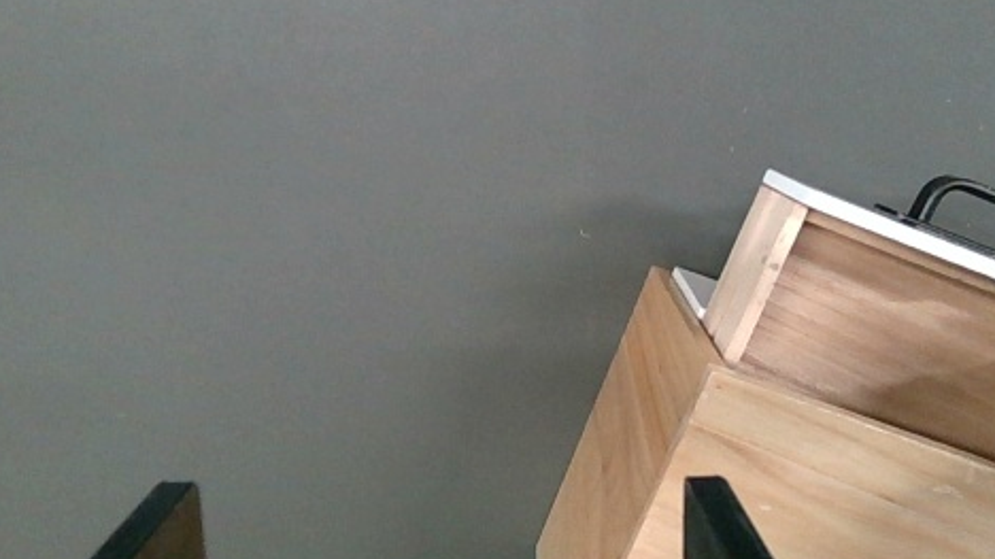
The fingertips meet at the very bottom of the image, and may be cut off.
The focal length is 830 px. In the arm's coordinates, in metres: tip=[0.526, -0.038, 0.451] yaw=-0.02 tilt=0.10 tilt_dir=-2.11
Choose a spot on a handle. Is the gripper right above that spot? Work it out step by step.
Handle: at (928, 200)
Spot straight below the gripper: (515, 195)
Gap right in the picture ≈ 0.232 m
Gap up in the picture ≈ 0.018 m
Picture right, in the arm's axes = (cos(yaw), sin(yaw)) = (cos(-0.02), sin(-0.02)) = (1.000, -0.020)
Picture up, in the arm's axes = (-sin(yaw), cos(yaw)) = (0.020, 1.000)
Move = gap right × picture right + gap up × picture up = 0.232 × (1.000, -0.020) + 0.018 × (0.020, 1.000) = (0.232, 0.013) m
New position = tip + move = (0.526, -0.038) + (0.232, 0.013) = (0.758, -0.025) m
Length of the move = √(0.232² + 0.013²) = 0.232 m
Lined up (within 0.02 m)? 0.232 ≥ 0.02, so no
